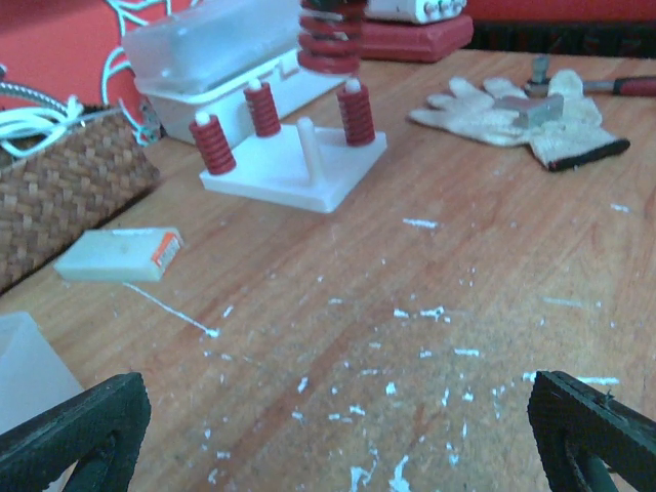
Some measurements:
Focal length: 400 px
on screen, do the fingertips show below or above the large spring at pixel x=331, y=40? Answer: below
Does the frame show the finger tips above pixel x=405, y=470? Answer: yep
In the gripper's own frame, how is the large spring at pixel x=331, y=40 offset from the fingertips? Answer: left: 0.4 centimetres / up: 7.9 centimetres / forward: 12.0 centimetres
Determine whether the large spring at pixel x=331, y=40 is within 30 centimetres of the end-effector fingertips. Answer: yep
